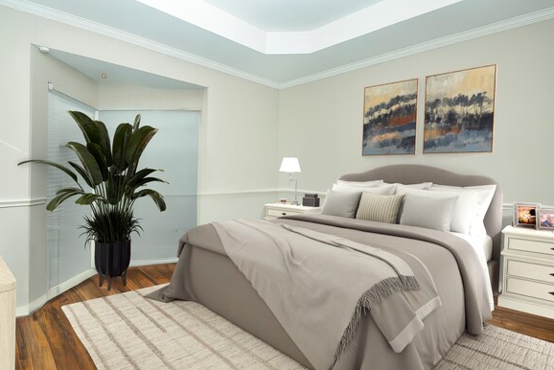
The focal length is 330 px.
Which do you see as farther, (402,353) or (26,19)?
(26,19)

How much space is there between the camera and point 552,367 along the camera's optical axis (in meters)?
2.00

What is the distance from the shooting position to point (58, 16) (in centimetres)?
301

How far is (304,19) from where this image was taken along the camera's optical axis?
3.77 metres

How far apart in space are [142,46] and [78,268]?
2589 mm

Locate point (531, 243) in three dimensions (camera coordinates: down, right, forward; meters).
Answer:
(0.48, 2.06, 2.71)

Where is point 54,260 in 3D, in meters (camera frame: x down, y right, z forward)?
(0.74, -2.19, 3.21)

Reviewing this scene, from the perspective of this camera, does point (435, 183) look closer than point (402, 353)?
No

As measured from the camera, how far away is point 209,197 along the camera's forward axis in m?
4.47

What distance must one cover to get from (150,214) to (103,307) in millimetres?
1734

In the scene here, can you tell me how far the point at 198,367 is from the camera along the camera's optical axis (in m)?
1.95

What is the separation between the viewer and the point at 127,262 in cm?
332

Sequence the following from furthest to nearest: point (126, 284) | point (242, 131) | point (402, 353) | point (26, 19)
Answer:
point (242, 131) → point (126, 284) → point (26, 19) → point (402, 353)

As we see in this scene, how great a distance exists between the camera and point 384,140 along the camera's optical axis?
13.4 feet

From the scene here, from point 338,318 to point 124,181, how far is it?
254 centimetres

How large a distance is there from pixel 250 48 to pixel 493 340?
3646 millimetres

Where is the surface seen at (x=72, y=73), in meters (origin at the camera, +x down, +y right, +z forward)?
(-1.21, -2.21, 3.52)

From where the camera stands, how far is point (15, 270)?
277cm

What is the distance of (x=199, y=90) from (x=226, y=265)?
2.85 metres

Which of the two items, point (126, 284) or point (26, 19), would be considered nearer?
point (26, 19)

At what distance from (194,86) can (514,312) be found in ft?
13.7

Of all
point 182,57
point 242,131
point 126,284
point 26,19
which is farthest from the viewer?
point 242,131

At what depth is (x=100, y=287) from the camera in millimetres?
3347
